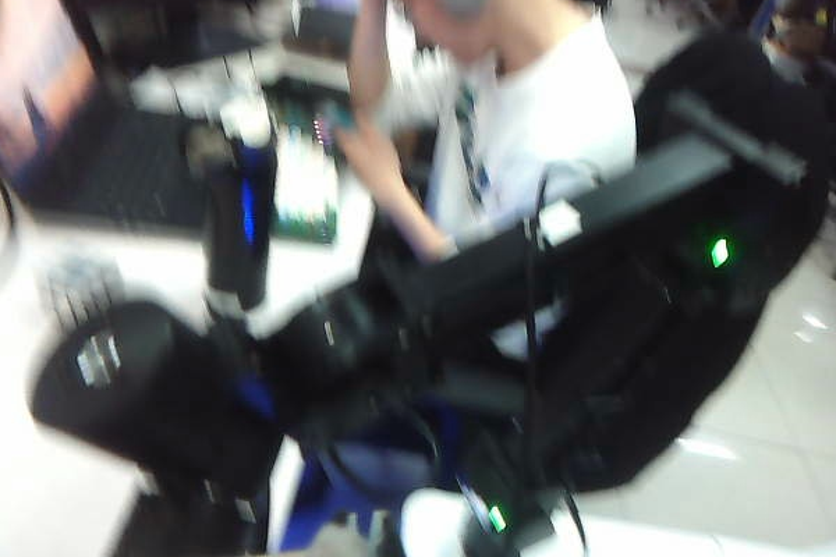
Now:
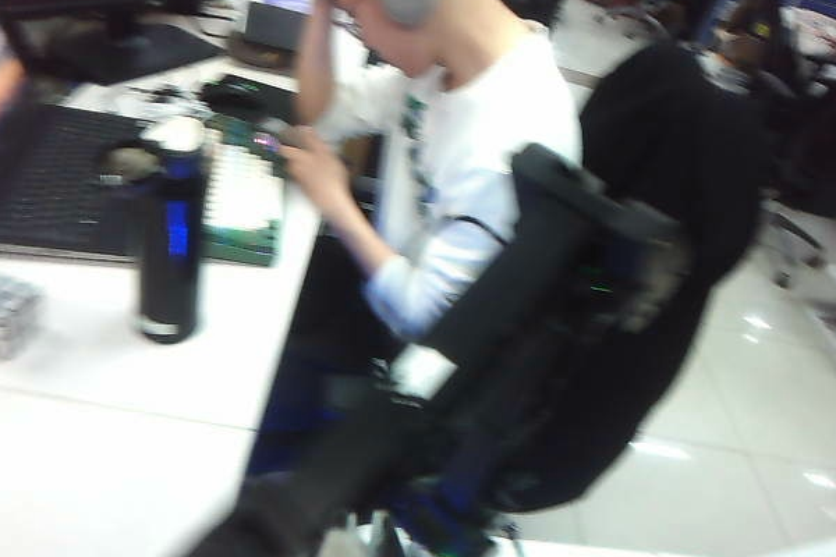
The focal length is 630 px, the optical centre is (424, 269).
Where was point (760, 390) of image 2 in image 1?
[813, 389]
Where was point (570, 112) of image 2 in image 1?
[627, 98]
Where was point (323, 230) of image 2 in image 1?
[379, 214]
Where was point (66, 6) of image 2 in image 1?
out of view
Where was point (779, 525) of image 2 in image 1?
[831, 526]
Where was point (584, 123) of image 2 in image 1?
[638, 112]
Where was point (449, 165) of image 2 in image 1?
[504, 152]
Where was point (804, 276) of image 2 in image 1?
out of view
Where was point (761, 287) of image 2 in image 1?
[818, 284]
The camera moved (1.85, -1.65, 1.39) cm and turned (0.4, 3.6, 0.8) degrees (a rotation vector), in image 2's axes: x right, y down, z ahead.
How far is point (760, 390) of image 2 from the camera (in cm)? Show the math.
Match in image 1: (813, 389)
Lens distortion: small
Without the rotation = (813, 389) rotated by (-0.4, -3.6, -0.8) degrees = (762, 384)
Disparity in y = 384 − 390 = -6 px, too small to triangulate
Depth by eye ≈ 232.6 cm
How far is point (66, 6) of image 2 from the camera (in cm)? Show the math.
Match in image 1: out of view, so can't triangulate
Depth by eye ≈ 106.6 cm
